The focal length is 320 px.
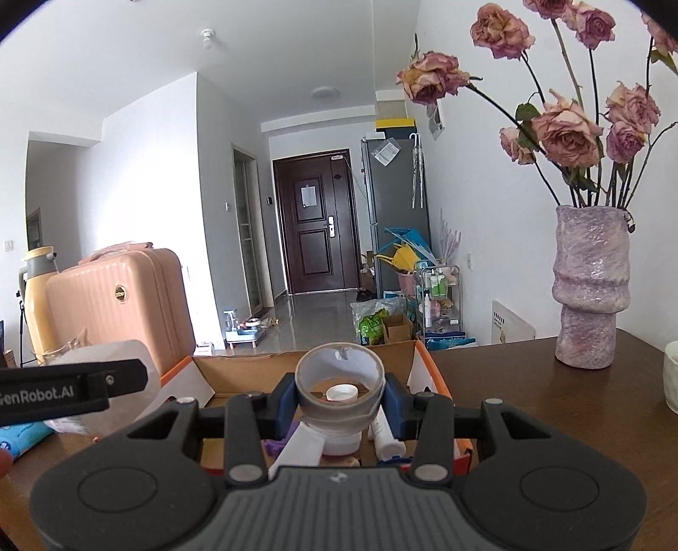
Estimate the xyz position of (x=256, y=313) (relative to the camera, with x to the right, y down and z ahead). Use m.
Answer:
(-1.046, 0.095, 3.826)

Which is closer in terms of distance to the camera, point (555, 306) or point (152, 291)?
point (152, 291)

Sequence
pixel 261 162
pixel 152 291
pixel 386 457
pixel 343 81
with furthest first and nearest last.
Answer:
1. pixel 261 162
2. pixel 343 81
3. pixel 152 291
4. pixel 386 457

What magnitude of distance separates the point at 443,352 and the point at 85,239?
3.890m

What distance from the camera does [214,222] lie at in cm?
275.2

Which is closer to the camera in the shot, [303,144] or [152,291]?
[152,291]

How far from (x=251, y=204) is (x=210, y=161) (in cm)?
127.8

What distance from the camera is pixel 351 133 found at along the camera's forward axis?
4173 mm

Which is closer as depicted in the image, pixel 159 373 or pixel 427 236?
pixel 159 373

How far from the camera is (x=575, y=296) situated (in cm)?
35.7

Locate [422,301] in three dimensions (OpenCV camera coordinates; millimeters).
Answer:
(540, -30, 2034)

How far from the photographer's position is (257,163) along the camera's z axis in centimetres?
393.0

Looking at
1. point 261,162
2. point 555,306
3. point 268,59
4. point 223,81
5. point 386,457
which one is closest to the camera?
point 386,457

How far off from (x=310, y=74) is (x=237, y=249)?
2.122 metres

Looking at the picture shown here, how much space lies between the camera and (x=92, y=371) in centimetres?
9.8

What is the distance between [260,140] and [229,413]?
4.816 meters

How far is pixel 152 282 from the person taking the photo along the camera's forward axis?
0.444 m

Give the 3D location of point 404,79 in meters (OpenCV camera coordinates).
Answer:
(0.067, -0.237, 0.262)

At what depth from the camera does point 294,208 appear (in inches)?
181.31

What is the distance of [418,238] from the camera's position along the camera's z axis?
2.426 m

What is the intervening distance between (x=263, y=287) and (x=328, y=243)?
1246 mm

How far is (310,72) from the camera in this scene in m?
2.661

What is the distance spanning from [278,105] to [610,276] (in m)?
4.268
